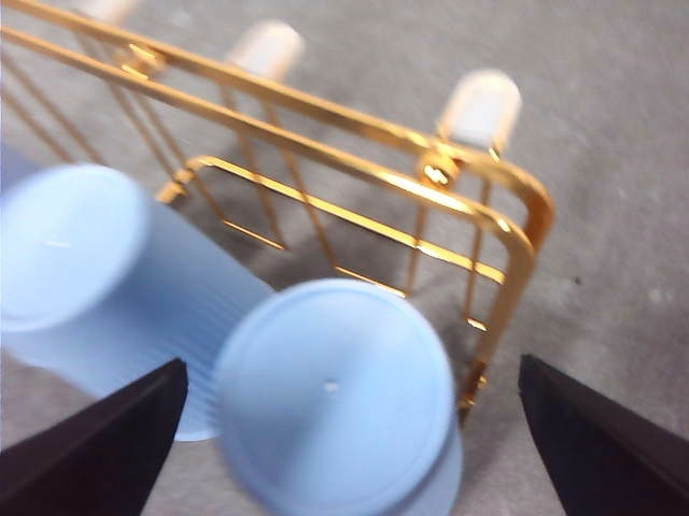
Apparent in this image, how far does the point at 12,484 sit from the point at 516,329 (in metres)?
0.23

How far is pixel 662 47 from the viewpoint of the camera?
32.4 cm

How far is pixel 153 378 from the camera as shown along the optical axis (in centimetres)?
10.8

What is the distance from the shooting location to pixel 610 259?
0.27m

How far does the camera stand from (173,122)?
0.36 metres

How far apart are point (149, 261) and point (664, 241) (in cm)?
26.2

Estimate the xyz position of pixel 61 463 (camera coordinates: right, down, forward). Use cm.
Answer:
(-4.7, 3.3, 7.8)

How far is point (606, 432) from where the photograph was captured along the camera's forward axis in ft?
0.28

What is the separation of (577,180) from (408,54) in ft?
0.50

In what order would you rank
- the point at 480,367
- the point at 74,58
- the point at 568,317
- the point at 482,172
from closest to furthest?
the point at 482,172 < the point at 74,58 < the point at 480,367 < the point at 568,317

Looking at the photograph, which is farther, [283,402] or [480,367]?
[480,367]

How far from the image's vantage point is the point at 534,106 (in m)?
0.32

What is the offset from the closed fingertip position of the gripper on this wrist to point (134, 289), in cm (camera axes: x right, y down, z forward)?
(-6.4, -2.0, 1.7)

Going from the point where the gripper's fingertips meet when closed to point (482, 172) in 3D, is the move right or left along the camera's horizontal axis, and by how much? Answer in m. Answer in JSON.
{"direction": "right", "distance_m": 0.027}

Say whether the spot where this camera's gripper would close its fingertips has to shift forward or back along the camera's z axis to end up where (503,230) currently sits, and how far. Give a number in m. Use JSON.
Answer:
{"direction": "back", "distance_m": 0.026}

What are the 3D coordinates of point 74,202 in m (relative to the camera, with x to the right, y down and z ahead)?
(-0.085, -0.016, 0.149)

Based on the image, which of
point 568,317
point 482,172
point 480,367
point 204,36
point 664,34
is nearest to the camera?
point 482,172

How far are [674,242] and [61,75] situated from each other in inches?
18.22

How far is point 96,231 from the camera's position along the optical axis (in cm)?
14.2

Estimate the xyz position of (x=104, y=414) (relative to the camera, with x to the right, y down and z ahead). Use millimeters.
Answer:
(-47, 30, 92)

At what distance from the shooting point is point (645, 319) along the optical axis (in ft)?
0.82

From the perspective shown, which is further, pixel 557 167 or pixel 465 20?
pixel 465 20

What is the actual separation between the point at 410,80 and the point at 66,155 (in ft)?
0.85

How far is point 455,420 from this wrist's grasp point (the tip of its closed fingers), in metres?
0.03

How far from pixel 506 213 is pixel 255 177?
0.16 m

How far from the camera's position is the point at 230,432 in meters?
0.11

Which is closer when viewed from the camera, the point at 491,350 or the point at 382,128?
the point at 382,128
